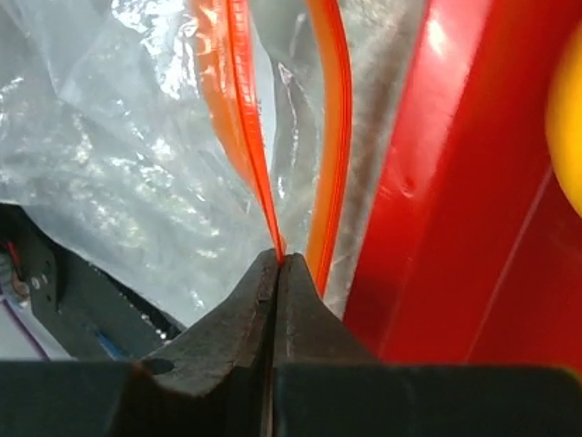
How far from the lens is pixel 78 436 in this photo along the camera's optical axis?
0.105ft

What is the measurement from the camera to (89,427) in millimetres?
32

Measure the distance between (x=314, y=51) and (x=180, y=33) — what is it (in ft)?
0.259

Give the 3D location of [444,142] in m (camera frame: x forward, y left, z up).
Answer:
(0.103, -0.029, 0.014)

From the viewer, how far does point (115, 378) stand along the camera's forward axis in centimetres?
3.4

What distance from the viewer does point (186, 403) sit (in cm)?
4.4

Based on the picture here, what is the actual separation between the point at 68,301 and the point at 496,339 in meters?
0.353

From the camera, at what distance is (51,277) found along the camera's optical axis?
434 mm

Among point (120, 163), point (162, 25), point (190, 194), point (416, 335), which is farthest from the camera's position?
point (120, 163)

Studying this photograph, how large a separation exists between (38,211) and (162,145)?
6.63 inches

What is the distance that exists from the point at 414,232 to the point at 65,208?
1.057 feet

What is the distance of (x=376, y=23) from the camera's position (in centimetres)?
18.7

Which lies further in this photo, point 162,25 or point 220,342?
point 162,25

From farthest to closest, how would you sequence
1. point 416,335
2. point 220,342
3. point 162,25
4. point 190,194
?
1. point 190,194
2. point 162,25
3. point 416,335
4. point 220,342

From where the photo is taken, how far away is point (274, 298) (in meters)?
0.111

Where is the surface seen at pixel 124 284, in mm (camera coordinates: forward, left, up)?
(379, 113, -45)

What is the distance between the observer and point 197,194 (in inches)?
11.38

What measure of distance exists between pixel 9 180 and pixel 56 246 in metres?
0.064

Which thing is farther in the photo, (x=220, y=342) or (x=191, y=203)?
(x=191, y=203)

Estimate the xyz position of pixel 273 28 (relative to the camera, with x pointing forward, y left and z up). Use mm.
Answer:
(217, 7, 75)

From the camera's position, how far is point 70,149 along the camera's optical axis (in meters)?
0.353

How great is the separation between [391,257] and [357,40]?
10.2cm
